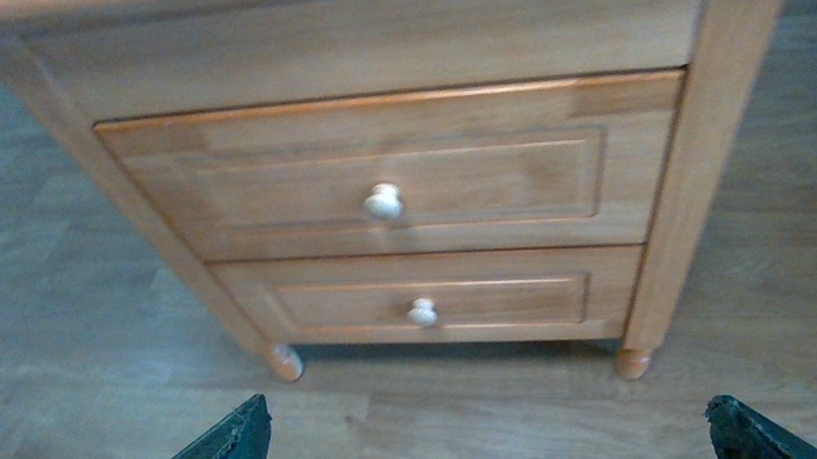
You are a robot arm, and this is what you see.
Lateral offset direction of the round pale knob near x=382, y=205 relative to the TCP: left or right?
Left, no doubt.

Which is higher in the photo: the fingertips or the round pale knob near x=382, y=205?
The round pale knob near x=382, y=205 is higher in the photo.

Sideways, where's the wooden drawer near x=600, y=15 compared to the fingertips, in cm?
7.3 cm right to line up with the wooden drawer near x=600, y=15.

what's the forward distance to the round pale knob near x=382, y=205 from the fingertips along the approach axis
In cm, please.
Roughly 27.1 cm.

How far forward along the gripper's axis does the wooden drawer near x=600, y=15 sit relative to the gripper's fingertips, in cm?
Looks like 22.6 cm.

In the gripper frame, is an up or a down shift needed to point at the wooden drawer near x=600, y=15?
To aim directly at the wooden drawer near x=600, y=15, the end effector must shift, in its own frame, up.

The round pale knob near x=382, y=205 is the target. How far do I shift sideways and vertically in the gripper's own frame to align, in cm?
The sideways and vertical offset from the gripper's axis to the round pale knob near x=382, y=205 is 4.5 cm left and 6.6 cm down.

